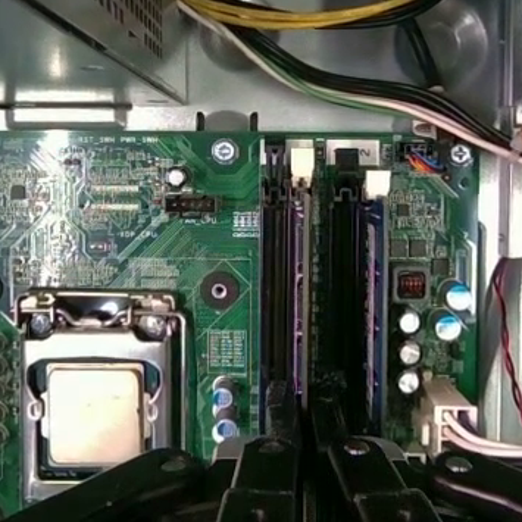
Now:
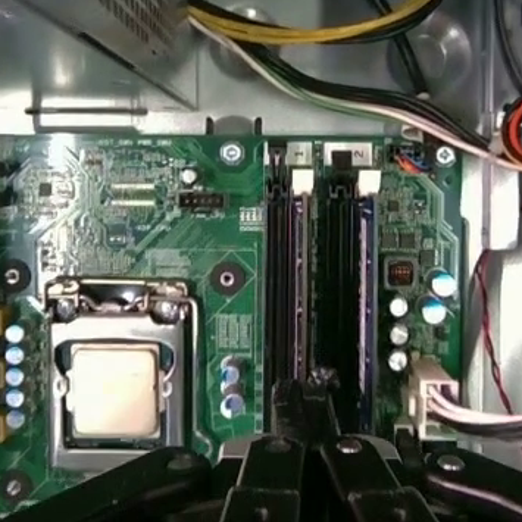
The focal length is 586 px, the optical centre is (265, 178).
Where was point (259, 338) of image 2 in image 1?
[255, 356]
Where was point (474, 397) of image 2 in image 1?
[491, 422]
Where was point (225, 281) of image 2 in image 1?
[217, 293]
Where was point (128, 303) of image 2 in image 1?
[110, 318]
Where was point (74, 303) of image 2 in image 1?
[49, 318]
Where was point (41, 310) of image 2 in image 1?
[14, 326]
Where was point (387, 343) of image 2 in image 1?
[397, 362]
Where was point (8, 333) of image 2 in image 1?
out of view
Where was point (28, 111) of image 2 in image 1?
[0, 105]
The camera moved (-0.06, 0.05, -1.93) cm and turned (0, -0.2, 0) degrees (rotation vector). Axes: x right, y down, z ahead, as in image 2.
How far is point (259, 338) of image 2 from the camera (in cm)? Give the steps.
Match in image 1: (255, 356)
Lens distortion: small
Without the rotation = (255, 356) rotated by (0, 0.2, 0) degrees = (257, 356)
Shift in y = 356 - 338 = 18 px
Pixels from centre = 356 - 178 = 178 px
Depth = (focal length * move down - pixels from centre * move ahead) / shift = (586 * 0.05 - 178 * (-1.93)) / 18 = (29.3 - (-343.54)) / 18 = 372.84 / 18 = 20.7 cm
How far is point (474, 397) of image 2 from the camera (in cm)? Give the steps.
Match in image 1: (491, 422)
Lens distortion: small
Without the rotation = (491, 422) rotated by (0, 0.2, 0) degrees = (493, 422)
Shift in y = 422 - 397 = 25 px
Pixels from centre = 422 - 178 = 244 px
Depth = (focal length * move down - pixels from centre * move ahead) / shift = (586 * 0.05 - 244 * (-1.93)) / 25 = (29.3 - (-470.92)) / 25 = 500.22 / 25 = 20.0 cm
